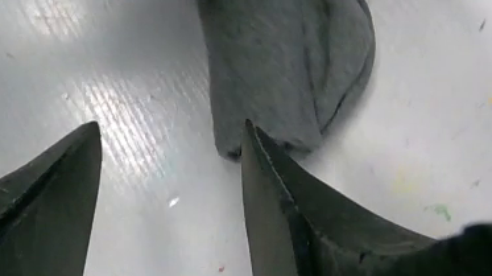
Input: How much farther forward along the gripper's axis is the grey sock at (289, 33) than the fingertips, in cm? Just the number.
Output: 6.2
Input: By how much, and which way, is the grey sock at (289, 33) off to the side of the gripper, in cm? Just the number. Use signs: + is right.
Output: +4.5
